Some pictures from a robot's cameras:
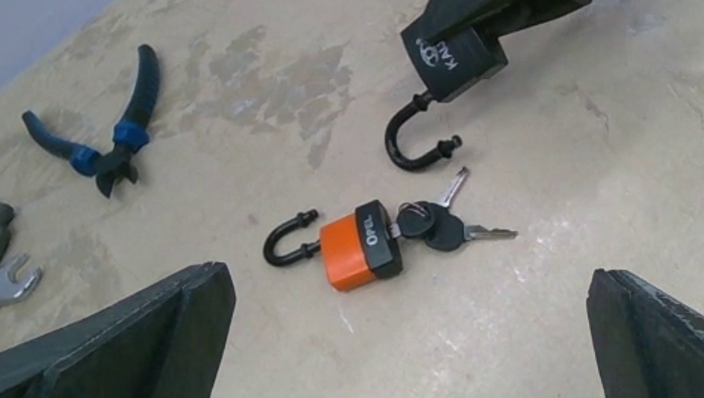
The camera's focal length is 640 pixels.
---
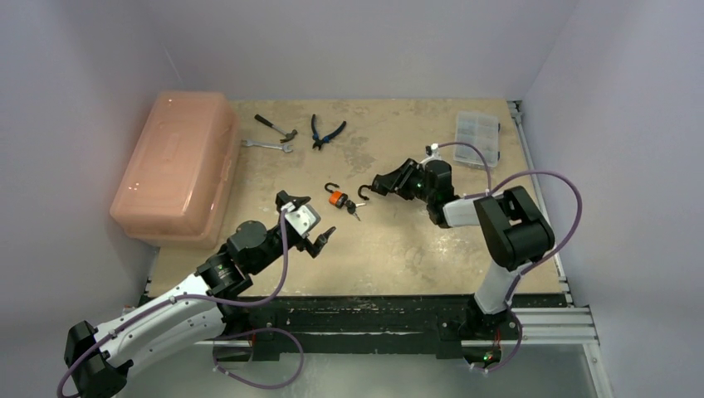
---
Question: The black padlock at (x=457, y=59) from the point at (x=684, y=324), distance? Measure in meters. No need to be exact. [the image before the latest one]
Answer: 0.30 meters.

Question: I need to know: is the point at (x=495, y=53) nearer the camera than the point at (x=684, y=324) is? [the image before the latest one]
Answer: No.

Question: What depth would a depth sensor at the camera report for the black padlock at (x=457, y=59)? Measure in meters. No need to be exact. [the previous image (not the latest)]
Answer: 0.38 meters.

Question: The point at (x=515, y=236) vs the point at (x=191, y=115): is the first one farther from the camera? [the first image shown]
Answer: No.

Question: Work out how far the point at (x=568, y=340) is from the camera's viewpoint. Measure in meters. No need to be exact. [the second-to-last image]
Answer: 0.33 meters.

